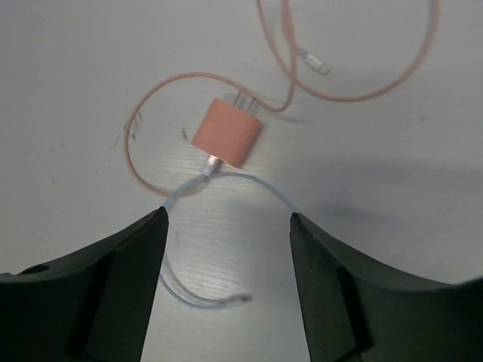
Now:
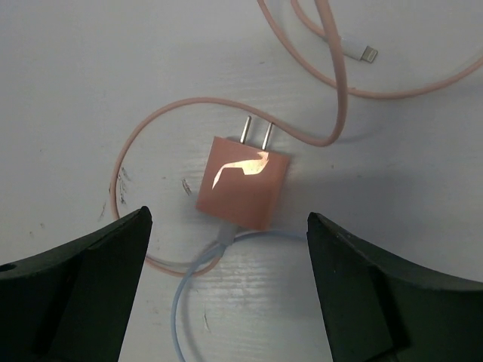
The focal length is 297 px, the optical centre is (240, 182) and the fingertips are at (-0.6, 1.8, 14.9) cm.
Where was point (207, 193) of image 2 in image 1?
[202, 134]
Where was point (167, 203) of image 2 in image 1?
[168, 142]
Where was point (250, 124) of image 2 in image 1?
[239, 97]
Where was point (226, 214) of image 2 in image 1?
[212, 151]
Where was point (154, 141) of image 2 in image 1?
[168, 97]
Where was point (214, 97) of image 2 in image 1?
[217, 75]
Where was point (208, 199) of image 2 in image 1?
[202, 139]
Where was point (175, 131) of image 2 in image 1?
[185, 93]
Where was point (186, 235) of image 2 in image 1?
[177, 167]
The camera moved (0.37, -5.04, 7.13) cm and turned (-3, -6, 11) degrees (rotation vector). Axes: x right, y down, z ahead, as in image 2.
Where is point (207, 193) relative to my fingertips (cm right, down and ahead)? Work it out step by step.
Same point in image 1: (202, 134)
Lens distortion: small
Corrected for the turn = (202, 134) rotated by (3, 6, -11) degrees = (223, 124)
Disparity in y = 124 - 193 = -69 px
Pixels from centre = 124 - 182 = -58 px
Depth = (focal length * move down - pixels from centre * move ahead) / disparity = (297 * (-5.04) - (-58) * 7.13) / (-69) = (-1496.88 - (-413.54)) / (-69) = -1083.34 / (-69) = 15.7 cm
Right of the camera = (x - centre x) * depth / focal length = (207 - 240) * 15.7 / 297 = -1.7 cm
Down from the camera = (y - centre y) * depth / focal length = (193 - 182) * 15.7 / 297 = 0.6 cm
From the fingertips = (right, down, depth) - fingertips = (-1.7, 0.6, 15.7) - (-0.6, 1.8, 14.9) = (-1.1, -1.2, 0.8) cm
Between the fingers? maybe
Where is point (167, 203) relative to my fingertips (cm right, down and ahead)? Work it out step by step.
Same point in image 1: (168, 142)
Lens distortion: small
Corrected for the turn = (168, 142) rotated by (3, 6, -11) degrees = (192, 139)
Disparity in y = 139 - 203 = -64 px
Pixels from centre = 139 - 182 = -43 px
Depth = (focal length * move down - pixels from centre * move ahead) / disparity = (297 * (-5.04) - (-43) * 7.13) / (-64) = (-1496.88 - (-306.59)) / (-64) = -1190.29 / (-64) = 18.6 cm
Right of the camera = (x - centre x) * depth / focal length = (167 - 240) * 18.6 / 297 = -4.6 cm
Down from the camera = (y - centre y) * depth / focal length = (203 - 182) * 18.6 / 297 = 1.3 cm
From the fingertips = (right, down, depth) - fingertips = (-4.6, 1.3, 18.6) - (-0.6, 1.8, 14.9) = (-4.0, -0.5, 3.7) cm
Between the fingers? no
